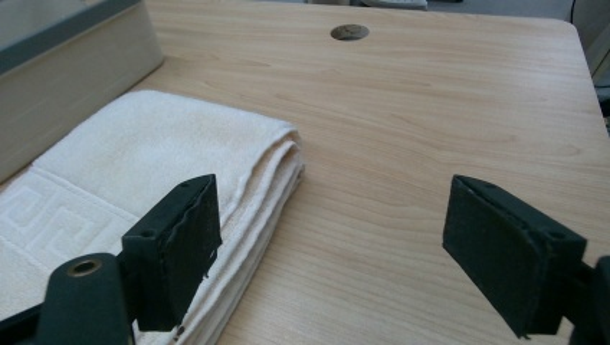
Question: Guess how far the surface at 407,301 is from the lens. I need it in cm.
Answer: In this image, the depth of the surface at 407,301 is roughly 16.6 cm.

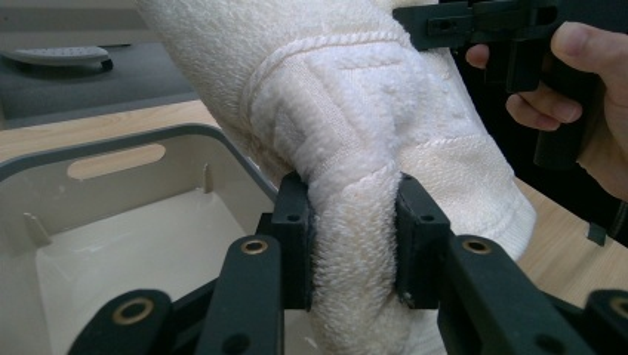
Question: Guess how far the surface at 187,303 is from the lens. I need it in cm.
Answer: In this image, the depth of the surface at 187,303 is roughly 6.3 cm.

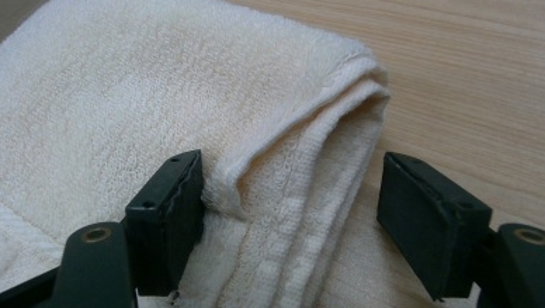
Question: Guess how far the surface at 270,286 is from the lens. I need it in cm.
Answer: In this image, the depth of the surface at 270,286 is roughly 7.9 cm.

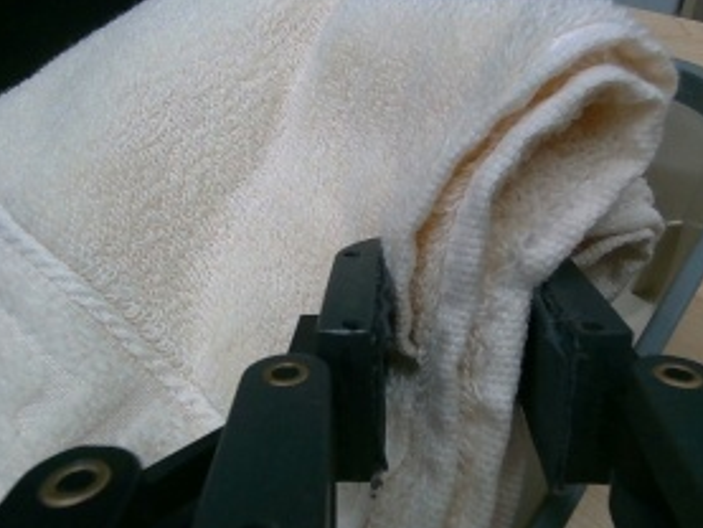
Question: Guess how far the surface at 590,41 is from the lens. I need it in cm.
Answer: In this image, the depth of the surface at 590,41 is roughly 6.8 cm.

